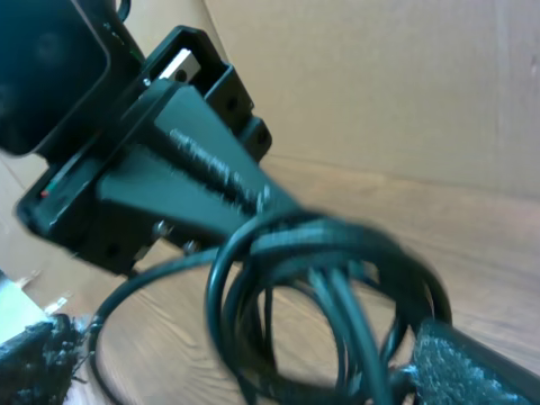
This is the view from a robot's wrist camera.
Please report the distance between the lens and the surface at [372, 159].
0.85m.

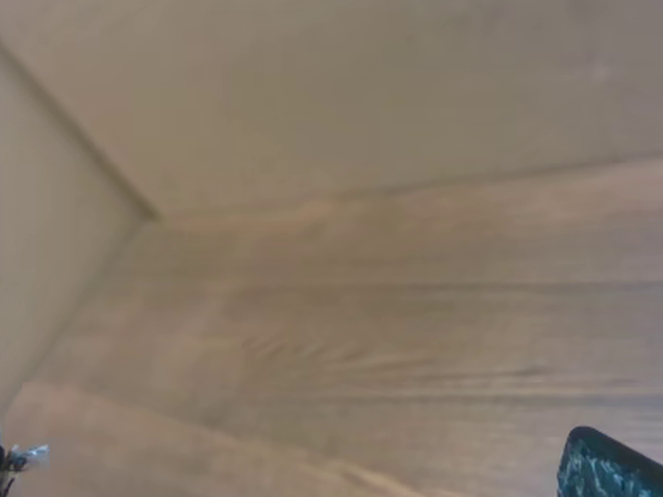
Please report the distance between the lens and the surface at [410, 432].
0.51m.

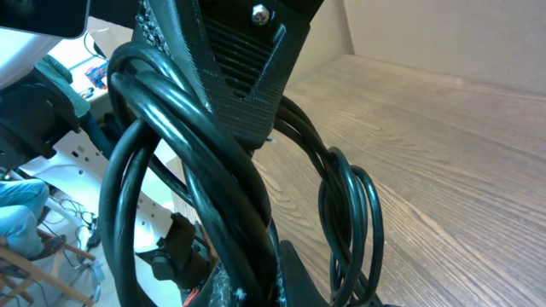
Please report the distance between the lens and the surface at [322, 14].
0.98m.

